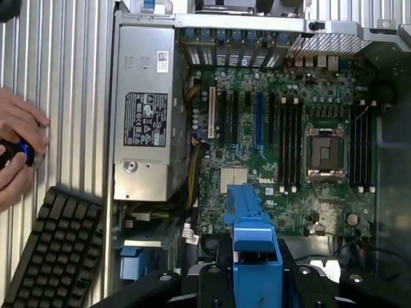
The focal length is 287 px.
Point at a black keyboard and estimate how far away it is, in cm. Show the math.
Position in the image: (56, 251)
Endpoints: (26, 243), (96, 269)
Apparent size = sqrt((96 - 26)**2 + (269 - 243)**2) = 75 px
Real size ~ 12.1 cm
Depth = focal length * real size / apparent size = 287 * 12.1 / 75 = 46.3 cm
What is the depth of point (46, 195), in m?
0.466
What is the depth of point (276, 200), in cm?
48.8
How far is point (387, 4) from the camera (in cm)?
52.7
